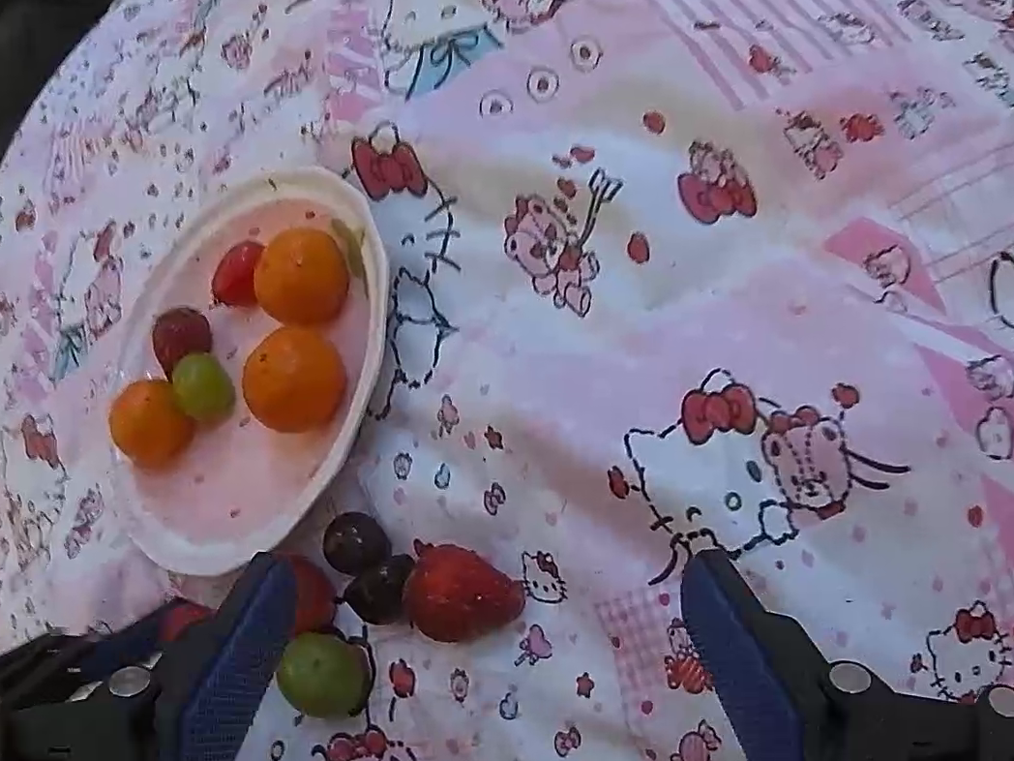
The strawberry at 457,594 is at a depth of 7 in.
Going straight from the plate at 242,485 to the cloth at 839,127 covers 11 in.
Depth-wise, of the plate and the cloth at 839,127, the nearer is the cloth.
